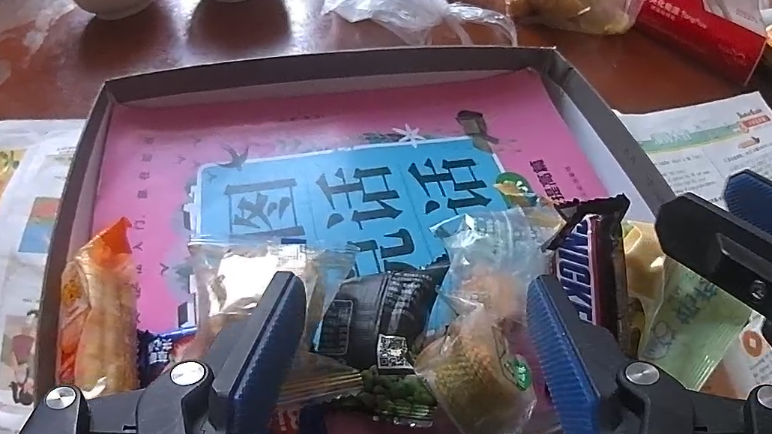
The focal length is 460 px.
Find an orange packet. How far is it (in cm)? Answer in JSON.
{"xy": [93, 309], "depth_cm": 12.4}
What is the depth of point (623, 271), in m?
0.17
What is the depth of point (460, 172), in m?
0.26
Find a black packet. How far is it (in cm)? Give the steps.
Location: (378, 309)
Edge pixels: (337, 291), (426, 322)
Size in the image = √((426 - 337)² + (322 - 291)²) = 94 px
True size ≈ 3.5 cm
Distance = focal length × true size / size in the image = 460 × 3.5 / 94 = 17.1 cm
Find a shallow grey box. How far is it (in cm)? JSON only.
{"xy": [325, 70], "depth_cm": 27.9}
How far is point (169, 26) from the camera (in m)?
0.35
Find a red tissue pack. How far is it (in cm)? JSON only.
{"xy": [707, 10], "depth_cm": 42.1}
